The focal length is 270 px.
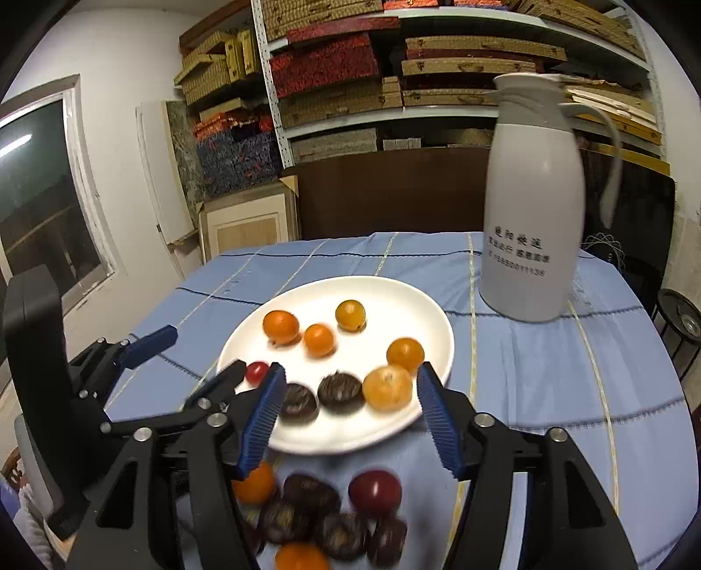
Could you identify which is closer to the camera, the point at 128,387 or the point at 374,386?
the point at 374,386

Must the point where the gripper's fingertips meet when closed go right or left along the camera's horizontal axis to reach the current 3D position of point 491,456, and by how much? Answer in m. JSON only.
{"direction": "right", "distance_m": 0.034}

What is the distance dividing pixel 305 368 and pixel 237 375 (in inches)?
5.54

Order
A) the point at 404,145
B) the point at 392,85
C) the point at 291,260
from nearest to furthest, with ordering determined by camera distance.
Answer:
the point at 291,260 < the point at 392,85 < the point at 404,145

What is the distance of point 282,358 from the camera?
0.309m

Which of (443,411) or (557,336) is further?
(557,336)

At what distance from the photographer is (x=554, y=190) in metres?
0.205

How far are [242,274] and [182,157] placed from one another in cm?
120.7

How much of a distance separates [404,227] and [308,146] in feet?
1.874

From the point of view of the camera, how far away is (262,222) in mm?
1198

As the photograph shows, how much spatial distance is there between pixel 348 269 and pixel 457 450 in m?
0.430

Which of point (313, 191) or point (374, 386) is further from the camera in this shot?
point (313, 191)

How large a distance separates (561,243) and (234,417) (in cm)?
32.6

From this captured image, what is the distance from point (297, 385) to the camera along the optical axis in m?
0.239

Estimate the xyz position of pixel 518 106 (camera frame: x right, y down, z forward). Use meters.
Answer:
(0.175, -0.202, 0.189)

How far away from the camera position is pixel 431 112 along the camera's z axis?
0.830 m

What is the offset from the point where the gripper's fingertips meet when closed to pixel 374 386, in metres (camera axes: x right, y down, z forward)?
(0.018, 0.038, 0.090)

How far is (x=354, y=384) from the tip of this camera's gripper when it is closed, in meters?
0.112

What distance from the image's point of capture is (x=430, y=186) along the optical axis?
976 mm

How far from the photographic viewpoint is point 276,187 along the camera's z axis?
1.117m

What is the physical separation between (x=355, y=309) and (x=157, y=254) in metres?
1.341

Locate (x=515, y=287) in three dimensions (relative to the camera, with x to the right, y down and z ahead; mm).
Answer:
(197, -13, 282)

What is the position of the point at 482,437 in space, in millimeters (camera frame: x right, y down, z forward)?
(36, 39, 61)

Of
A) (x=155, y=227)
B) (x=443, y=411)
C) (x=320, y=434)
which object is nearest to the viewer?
(x=443, y=411)

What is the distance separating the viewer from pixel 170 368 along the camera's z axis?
0.327 metres

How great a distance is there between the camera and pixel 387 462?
0.194 meters

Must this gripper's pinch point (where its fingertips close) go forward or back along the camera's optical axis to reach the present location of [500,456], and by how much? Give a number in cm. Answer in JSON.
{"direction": "back", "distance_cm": 7.7}
